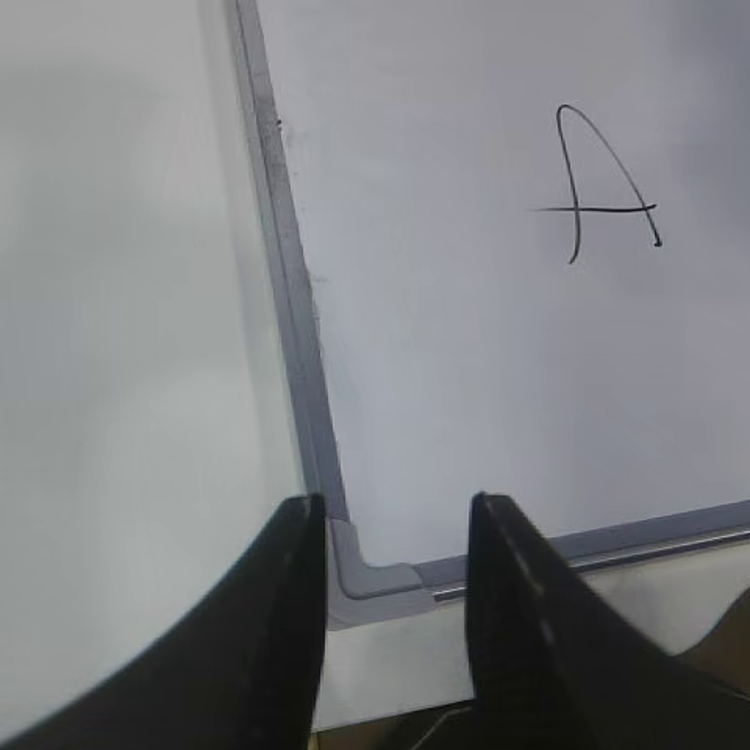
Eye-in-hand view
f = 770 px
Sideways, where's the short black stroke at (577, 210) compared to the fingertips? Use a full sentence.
To be in line with the short black stroke at (577, 210), the fingertips should slide 0.096 m to the right.
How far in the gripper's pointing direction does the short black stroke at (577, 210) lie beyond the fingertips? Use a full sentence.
In the pointing direction, the distance still to close between the jaws and the short black stroke at (577, 210) is 0.300 m.
